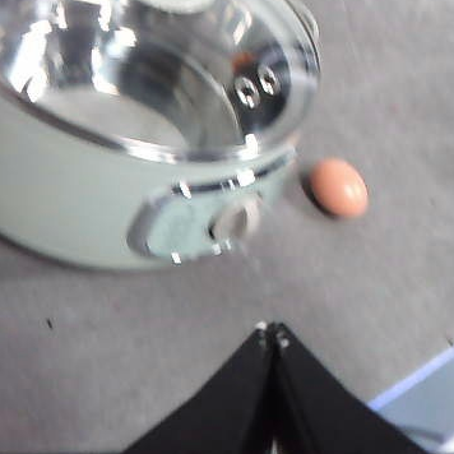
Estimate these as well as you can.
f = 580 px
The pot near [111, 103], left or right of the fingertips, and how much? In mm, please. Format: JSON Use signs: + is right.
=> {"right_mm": -132}
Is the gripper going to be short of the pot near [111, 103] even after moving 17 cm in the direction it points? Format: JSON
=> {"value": true}
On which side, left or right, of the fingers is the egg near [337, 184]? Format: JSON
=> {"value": "right"}
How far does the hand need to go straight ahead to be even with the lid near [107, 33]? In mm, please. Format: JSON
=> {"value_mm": 352}
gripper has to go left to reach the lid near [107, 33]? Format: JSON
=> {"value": true}
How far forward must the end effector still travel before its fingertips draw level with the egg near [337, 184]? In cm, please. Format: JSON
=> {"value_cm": 38.6}
